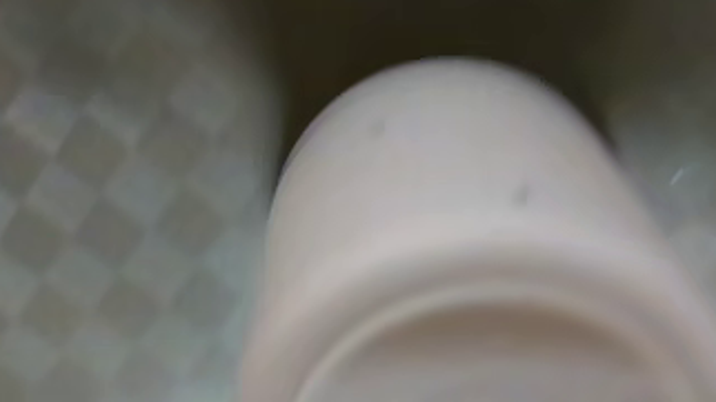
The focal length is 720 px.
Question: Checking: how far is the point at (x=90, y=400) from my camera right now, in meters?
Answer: 0.168 meters

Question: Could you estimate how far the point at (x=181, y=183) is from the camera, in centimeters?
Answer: 15.4 centimeters

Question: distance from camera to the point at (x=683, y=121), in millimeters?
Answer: 144 millimeters

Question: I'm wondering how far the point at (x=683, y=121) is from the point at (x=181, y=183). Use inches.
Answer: 4.1 inches

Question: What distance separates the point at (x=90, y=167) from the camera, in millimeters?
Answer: 155 millimeters

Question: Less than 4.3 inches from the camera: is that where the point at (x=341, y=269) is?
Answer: yep

